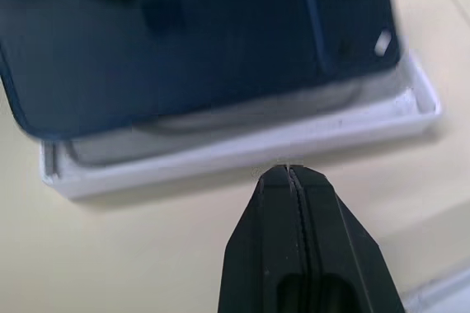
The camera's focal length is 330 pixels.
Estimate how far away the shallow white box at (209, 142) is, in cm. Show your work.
Physical size ≈ 20.9 cm
Edge pixels: (46, 183), (433, 88)
Size in pixels = √((433 − 46)² + (183 − 88)²) = 398 px
Distance = focal length × physical size ÷ size in pixels = 330 × 20.9 ÷ 398 = 17.3 cm
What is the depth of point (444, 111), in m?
0.187
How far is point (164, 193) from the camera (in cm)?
14.7
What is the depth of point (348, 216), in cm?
7.3
